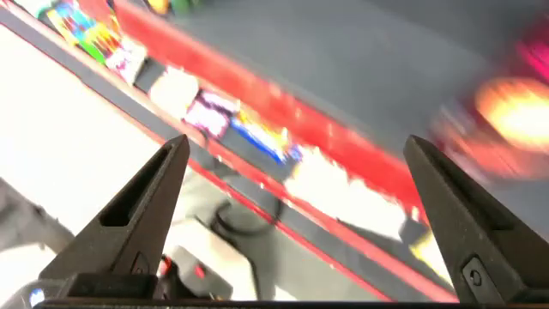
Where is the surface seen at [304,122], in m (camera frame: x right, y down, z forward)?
(0.029, -0.037, 0.282)

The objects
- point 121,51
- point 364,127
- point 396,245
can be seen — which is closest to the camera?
point 364,127

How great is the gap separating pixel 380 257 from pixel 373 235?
2.30 inches

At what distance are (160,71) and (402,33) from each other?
2.197 feet

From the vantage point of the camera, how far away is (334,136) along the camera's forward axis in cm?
27.4

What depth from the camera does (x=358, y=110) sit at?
26.3 centimetres

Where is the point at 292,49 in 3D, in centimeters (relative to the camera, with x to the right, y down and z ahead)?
(1.7, -11.3, 28.9)

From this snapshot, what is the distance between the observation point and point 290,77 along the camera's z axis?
0.908ft

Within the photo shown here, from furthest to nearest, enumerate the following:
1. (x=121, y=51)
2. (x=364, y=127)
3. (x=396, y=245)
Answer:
(x=121, y=51)
(x=396, y=245)
(x=364, y=127)

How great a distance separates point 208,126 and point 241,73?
44.2 centimetres

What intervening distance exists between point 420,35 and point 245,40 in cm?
18.2

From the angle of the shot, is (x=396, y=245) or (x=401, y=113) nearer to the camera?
(x=401, y=113)

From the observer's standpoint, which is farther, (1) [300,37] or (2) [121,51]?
(2) [121,51]

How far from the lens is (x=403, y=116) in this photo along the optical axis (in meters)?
0.26

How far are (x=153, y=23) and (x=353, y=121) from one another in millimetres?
250

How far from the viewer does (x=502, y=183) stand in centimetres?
23.7

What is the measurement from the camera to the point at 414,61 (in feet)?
0.92

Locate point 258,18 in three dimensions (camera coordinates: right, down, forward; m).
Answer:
(-0.019, -0.154, 0.305)

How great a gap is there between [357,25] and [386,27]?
0.03m

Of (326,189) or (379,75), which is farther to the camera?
(326,189)

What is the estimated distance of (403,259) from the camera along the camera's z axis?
0.62 meters

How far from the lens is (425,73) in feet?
0.91

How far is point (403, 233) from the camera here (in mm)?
625
